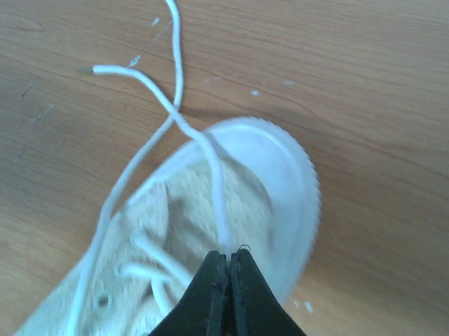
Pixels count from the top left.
(1) Which of the small white scuff at (135, 61) and the shoe at (161, 234) is closer to the fingertips of the robot arm?
(A) the small white scuff
(B) the shoe
Solution: B
